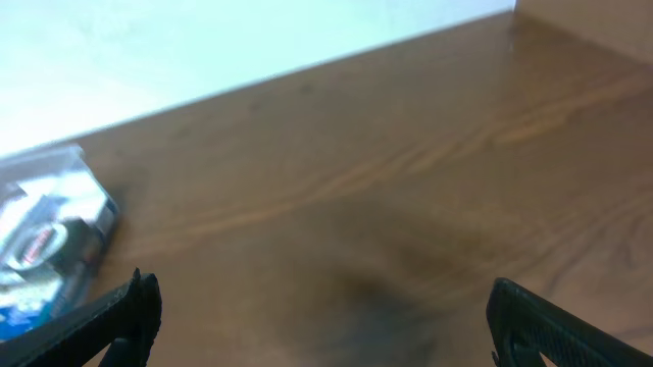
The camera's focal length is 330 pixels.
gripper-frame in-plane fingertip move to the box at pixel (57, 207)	left by 32.0 cm and down by 12.0 cm
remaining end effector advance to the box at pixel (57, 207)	27.0 cm
